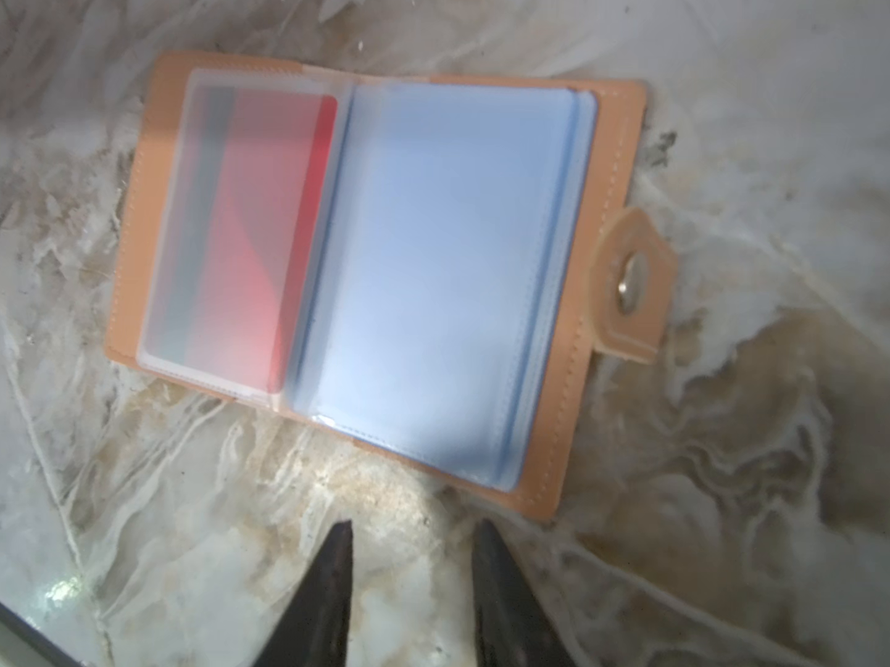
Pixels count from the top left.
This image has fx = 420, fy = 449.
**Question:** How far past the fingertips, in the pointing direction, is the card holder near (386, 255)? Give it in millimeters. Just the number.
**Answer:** 49

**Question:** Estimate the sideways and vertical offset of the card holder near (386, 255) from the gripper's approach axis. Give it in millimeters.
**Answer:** 9 left; 48 up

